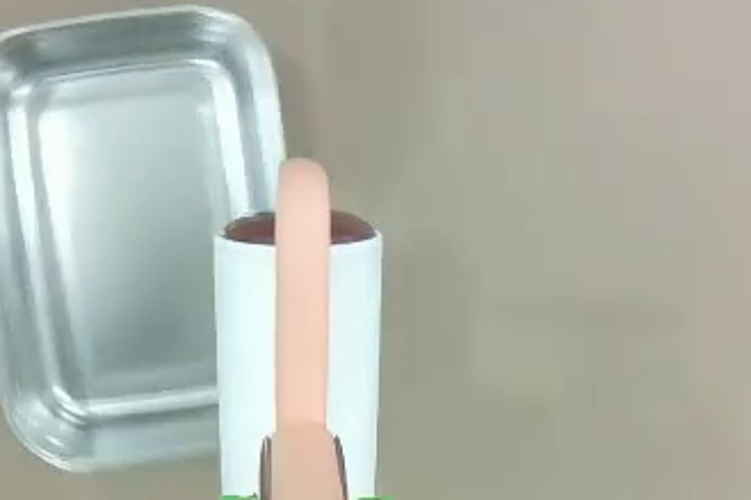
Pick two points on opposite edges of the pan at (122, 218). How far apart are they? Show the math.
Physical size ≈ 18.8 cm
Edge pixels: (105, 17), (162, 460)
Apparent size = sqrt((162 - 105)^2 + (460 - 17)^2) = 447 px
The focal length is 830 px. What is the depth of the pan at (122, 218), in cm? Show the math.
Depth = focal length * physical size / apparent size = 830 * 18.8 / 447 = 34.9 cm
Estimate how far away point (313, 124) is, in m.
0.388
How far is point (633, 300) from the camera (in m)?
0.428
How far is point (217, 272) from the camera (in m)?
0.198
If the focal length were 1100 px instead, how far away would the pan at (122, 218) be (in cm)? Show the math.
Depth = focal length * physical size / apparent size = 1100 * 18.8 / 447 = 46.3 cm
